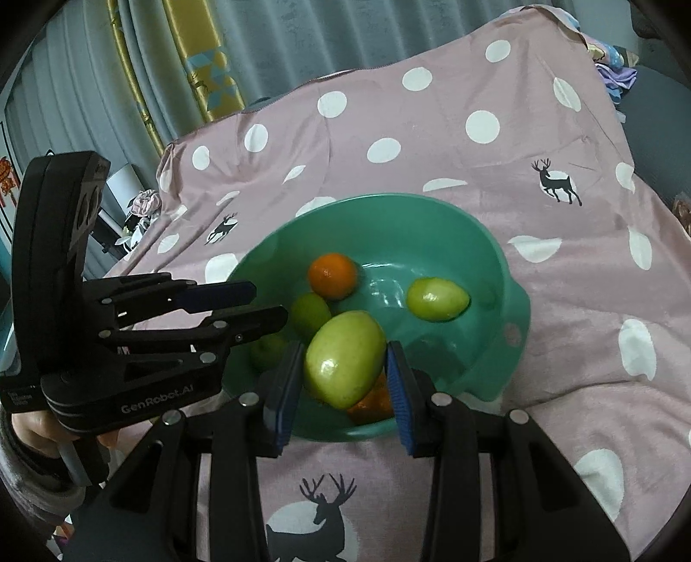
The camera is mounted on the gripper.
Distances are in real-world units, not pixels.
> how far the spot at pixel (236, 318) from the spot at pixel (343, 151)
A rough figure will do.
They're about 48 cm apart.
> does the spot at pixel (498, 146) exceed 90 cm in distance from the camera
no
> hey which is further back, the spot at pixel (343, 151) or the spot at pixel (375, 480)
The spot at pixel (343, 151), I'd say.
